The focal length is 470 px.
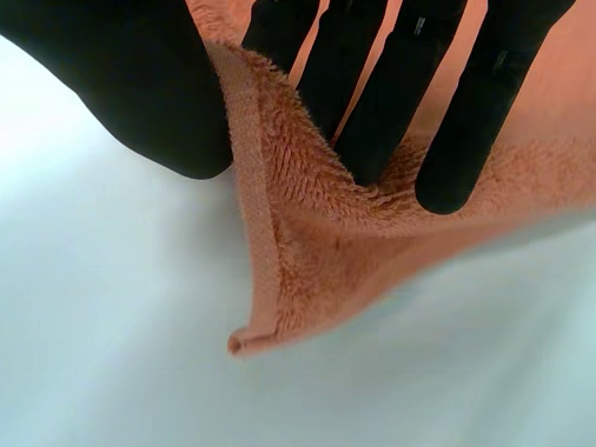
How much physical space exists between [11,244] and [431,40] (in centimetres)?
17.4

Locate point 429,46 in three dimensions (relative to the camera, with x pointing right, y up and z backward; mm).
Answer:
(36, 49, -126)

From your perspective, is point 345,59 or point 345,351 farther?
point 345,351

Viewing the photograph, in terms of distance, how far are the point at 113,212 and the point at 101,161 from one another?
0.074ft

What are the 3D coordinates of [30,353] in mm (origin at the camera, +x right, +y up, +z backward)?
(-104, -50, -182)

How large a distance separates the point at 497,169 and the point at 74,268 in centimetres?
17.7

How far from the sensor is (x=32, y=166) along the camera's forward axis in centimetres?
19.1

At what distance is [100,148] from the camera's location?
0.640 feet

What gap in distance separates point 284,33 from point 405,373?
0.141m

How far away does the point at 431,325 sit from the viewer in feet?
0.649

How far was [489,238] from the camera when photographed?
20.1cm

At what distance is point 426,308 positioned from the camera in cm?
19.8

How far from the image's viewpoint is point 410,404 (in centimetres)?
19.2

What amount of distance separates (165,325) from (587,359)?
0.180 m

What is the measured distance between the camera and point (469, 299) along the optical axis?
20.1 centimetres

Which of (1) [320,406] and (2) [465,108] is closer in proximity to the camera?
(2) [465,108]

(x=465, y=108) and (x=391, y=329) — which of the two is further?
(x=391, y=329)

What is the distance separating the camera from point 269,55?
5.11 inches

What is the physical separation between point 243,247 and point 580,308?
0.495 feet

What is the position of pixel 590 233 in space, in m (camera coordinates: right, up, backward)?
(0.132, -0.004, -0.209)

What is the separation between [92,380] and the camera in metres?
0.182
